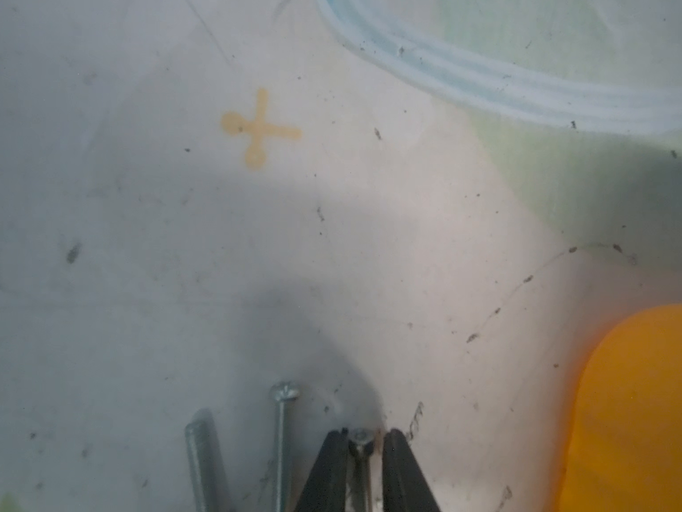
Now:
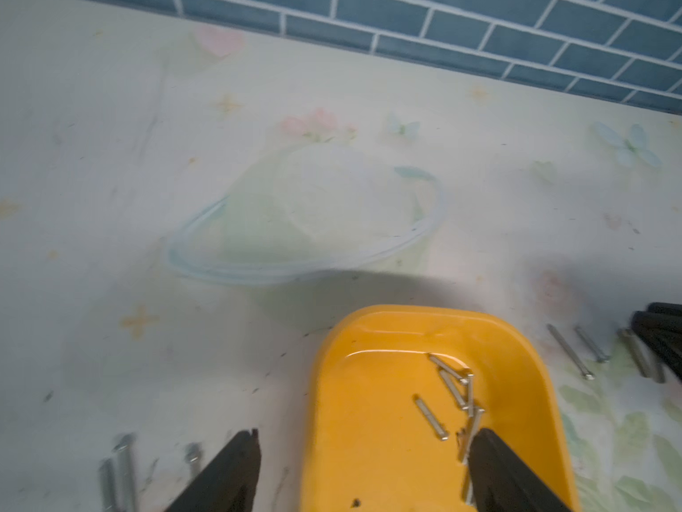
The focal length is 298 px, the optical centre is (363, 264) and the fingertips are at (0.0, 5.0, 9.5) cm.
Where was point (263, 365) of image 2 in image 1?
[490, 293]
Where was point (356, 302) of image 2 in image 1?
[669, 213]
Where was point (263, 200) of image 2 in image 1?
out of view
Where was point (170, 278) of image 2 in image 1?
[324, 43]
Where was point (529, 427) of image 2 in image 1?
out of view
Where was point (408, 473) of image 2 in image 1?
out of view
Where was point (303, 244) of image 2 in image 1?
[594, 45]
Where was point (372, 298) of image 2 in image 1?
out of view
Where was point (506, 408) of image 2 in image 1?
out of view
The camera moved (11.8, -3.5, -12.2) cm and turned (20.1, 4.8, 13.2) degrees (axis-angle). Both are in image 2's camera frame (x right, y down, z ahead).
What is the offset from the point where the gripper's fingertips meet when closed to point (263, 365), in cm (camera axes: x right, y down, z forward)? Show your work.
Same point in image 1: (490, 293)
Lens distortion: small
With the camera's turn undone = (490, 293) rotated by (-20.1, -4.8, -13.2) degrees = (486, 373)
Parallax in x = 486 - 263 = 223 px
Pixels from centre = 486 - 363 = 123 px
Depth = (focal length * move right - pixels from centre * move ahead) / parallax = (298 * 11.8 - 123 * (-12.2)) / 223 = (3516.4 - (-1500.6)) / 223 = 5017 / 223 = 22.5 cm
Right of the camera ≈ -7.5 cm
Down from the camera ≈ 7.1 cm
From the fingertips = (right, down, depth) - fingertips = (-7.5, 7.1, 22.5) - (0.0, 5.0, 9.5) = (-7.5, 2.1, 13.0) cm
Would the fingertips close on that exact spot? no
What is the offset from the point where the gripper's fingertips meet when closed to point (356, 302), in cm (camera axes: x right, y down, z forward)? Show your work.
Same point in image 1: (669, 213)
Lens distortion: small
With the camera's turn undone = (669, 213) rotated by (-20.1, -4.8, -13.2) degrees = (607, 258)
Parallax in x = 607 - 356 = 251 px
Pixels from centre = 607 - 363 = 244 px
Depth = (focal length * move right - pixels from centre * move ahead) / parallax = (298 * 11.8 - 244 * (-12.2)) / 251 = (3516.4 - (-2976.8)) / 251 = 6493.2 / 251 = 25.9 cm
Right of the camera ≈ -0.6 cm
Down from the camera ≈ 3.1 cm
From the fingertips = (right, down, depth) - fingertips = (-0.6, 3.1, 25.9) - (0.0, 5.0, 9.5) = (-0.6, -1.9, 16.4) cm
Would the fingertips close on that exact spot? no
